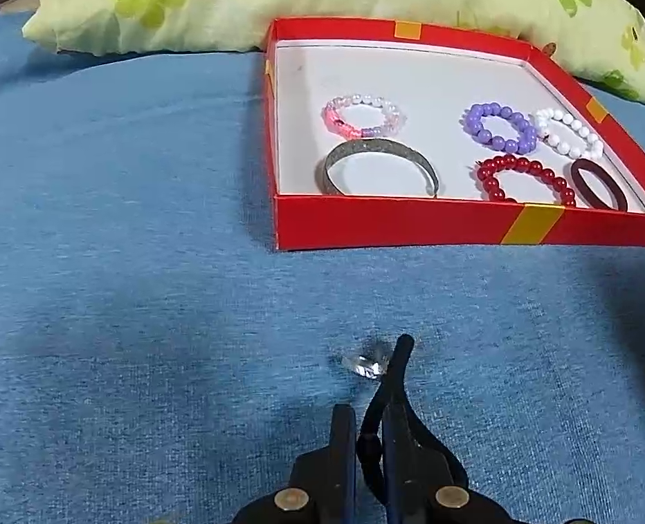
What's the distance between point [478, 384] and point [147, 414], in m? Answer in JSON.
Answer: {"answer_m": 0.128}
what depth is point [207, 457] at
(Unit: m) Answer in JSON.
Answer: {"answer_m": 0.132}
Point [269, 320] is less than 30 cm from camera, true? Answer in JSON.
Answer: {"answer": true}
